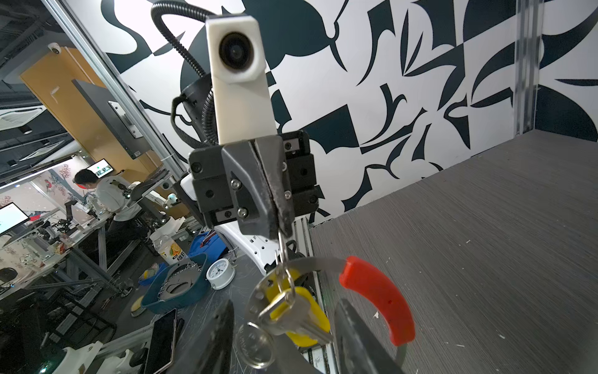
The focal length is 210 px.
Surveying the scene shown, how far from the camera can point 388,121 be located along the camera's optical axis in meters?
0.646

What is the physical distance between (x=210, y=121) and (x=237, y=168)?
0.356 feet

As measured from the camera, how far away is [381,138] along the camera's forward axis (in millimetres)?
669

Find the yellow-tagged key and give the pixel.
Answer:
[301, 320]

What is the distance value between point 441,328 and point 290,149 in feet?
1.324

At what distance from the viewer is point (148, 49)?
1.782 feet

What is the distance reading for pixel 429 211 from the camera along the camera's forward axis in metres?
0.548

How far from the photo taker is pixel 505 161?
0.563 metres

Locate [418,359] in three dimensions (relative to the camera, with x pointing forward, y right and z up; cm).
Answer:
(33.7, 21.6, -25.8)

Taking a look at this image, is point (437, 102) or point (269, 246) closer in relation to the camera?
point (269, 246)

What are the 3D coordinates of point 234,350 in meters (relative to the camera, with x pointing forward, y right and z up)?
(0.477, -0.115, -0.343)

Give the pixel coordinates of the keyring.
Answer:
(323, 262)

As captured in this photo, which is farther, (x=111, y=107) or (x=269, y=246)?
(x=111, y=107)

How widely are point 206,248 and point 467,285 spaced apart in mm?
818

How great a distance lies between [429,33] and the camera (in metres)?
0.551

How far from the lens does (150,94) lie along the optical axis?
23.24 inches

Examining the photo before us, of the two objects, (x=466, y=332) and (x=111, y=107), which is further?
(x=111, y=107)

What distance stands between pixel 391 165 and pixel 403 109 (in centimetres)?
16.8

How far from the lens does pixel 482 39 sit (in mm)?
561
